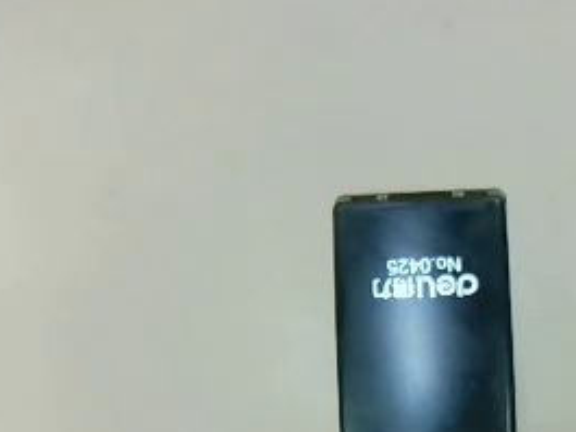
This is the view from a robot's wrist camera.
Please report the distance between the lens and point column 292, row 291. Around 27.5 cm
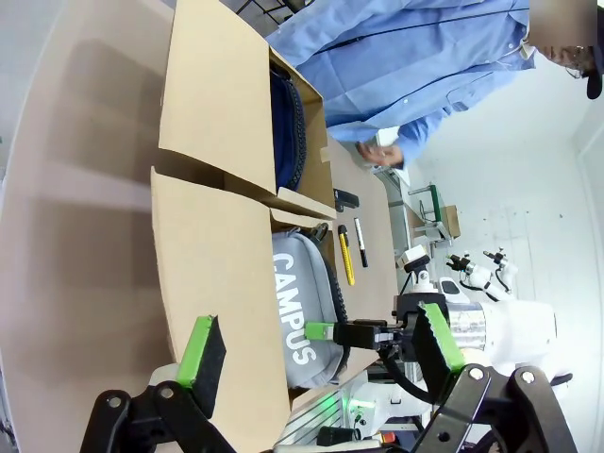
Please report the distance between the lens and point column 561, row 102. Around 210.0 cm
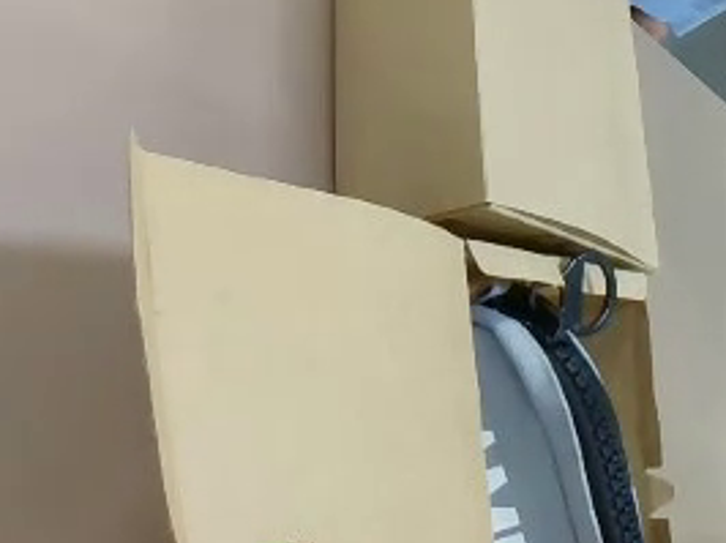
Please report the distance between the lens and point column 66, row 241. Around 35.1 cm
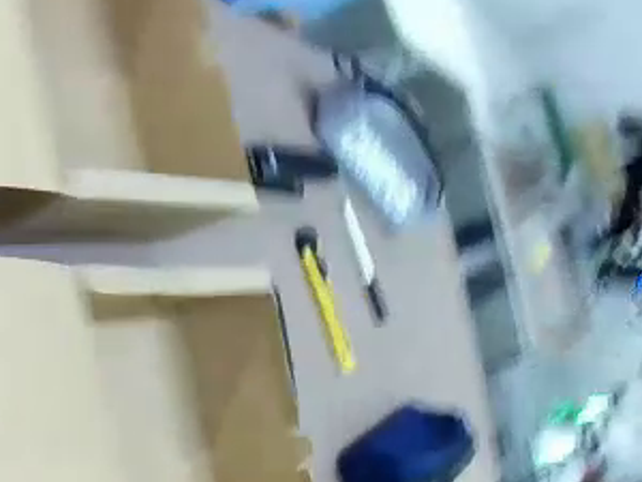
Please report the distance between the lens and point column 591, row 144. Around 295.5 cm
